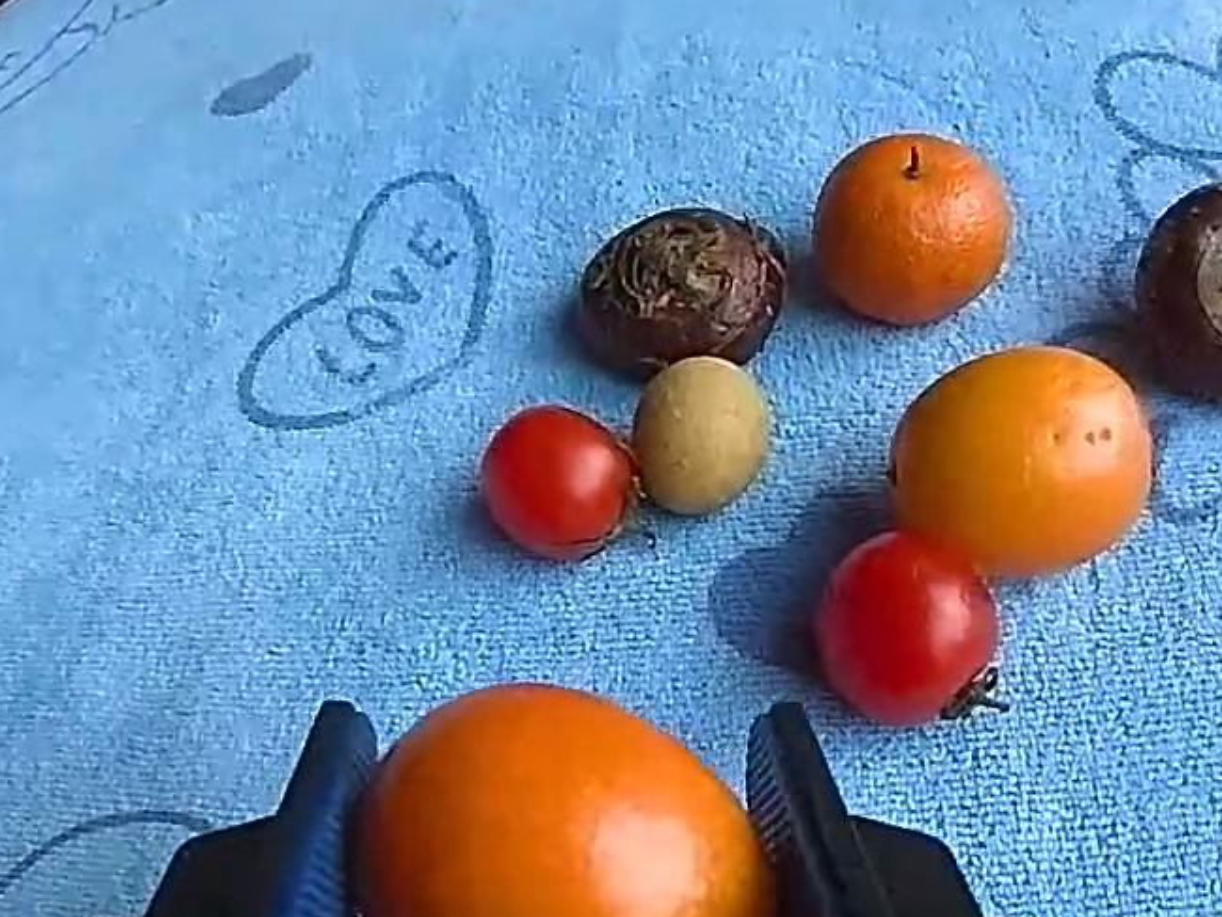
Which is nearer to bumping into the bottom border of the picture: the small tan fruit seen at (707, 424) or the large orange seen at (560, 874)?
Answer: the large orange
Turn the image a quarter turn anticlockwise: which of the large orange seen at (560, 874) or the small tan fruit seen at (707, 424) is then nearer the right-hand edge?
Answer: the large orange
